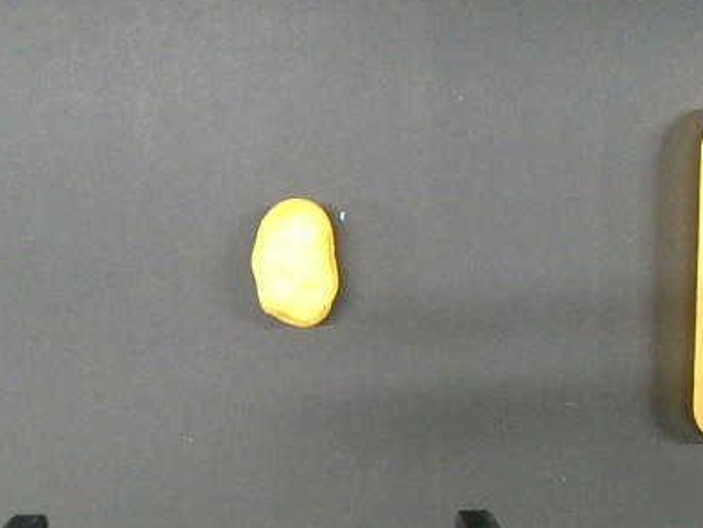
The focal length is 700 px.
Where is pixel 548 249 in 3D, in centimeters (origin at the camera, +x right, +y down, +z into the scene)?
(15.1, -1.0, 54.9)

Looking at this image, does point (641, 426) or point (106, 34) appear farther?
point (641, 426)

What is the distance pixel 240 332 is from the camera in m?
0.55

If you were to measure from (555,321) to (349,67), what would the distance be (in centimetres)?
25.3

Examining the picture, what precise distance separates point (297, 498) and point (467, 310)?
0.690 ft

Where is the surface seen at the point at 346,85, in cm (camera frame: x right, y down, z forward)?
(-0.5, -13.3, 52.4)

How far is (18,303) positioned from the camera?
1.756 feet

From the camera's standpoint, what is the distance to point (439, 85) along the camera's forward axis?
1.730ft

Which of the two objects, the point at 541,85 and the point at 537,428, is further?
the point at 537,428

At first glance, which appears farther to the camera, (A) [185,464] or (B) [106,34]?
(A) [185,464]

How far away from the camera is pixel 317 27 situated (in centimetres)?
51.7

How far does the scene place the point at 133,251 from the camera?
0.54 m

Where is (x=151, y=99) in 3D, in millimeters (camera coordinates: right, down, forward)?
(-151, -124, 518)

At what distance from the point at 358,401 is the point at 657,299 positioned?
247 mm

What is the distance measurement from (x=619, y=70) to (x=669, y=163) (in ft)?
0.26

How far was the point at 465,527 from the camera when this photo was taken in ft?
0.46

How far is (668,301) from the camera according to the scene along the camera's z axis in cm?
55.9

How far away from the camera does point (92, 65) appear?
512mm

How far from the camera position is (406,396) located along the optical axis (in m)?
0.56

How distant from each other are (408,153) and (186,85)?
0.572 ft

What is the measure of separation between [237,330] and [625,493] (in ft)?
1.14
